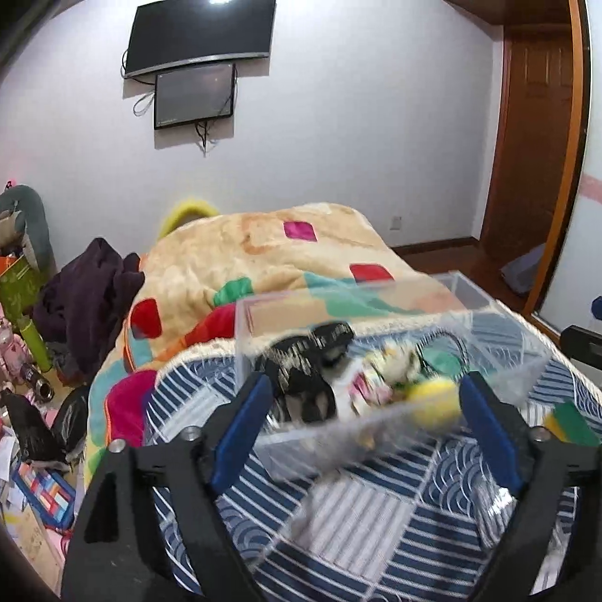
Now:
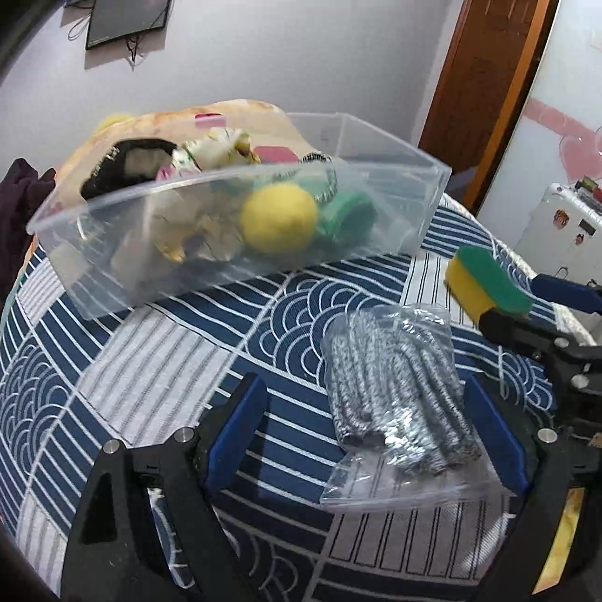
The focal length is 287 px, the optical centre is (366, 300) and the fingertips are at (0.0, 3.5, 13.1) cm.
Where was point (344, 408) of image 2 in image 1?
[488, 531]
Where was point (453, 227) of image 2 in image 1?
[551, 380]
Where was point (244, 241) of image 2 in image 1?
[417, 427]
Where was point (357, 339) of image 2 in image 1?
[493, 488]
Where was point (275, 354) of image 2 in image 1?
[441, 500]
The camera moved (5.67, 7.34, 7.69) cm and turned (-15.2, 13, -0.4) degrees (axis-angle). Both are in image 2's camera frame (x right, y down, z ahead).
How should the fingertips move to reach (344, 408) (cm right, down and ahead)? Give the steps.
Same point in image 1: (488, 531)
Lens distortion: too large to triangulate
Estimated depth ≈ 11.2 cm
Right of the camera ≈ -0.9 cm
Down from the camera ≈ 4.4 cm
From the fingertips = (right, down, depth) - fingertips = (-0.9, 4.4, 11.2) - (0.0, 3.5, 13.1) = (-0.9, 0.9, -1.9) cm
Would the fingertips close on that exact spot? yes
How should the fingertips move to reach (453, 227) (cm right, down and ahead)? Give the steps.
Same point in image 1: (551, 380)
Lens distortion: too large to triangulate
Estimated depth ≈ 25.9 cm
Right of the camera ≈ 8.2 cm
Down from the camera ≈ -7.0 cm
From the fingertips = (right, down, depth) - fingertips = (8.2, -7.0, 25.9) - (0.0, 3.5, 13.1) = (8.2, -10.5, 12.8) cm
Would the fingertips close on that exact spot? no
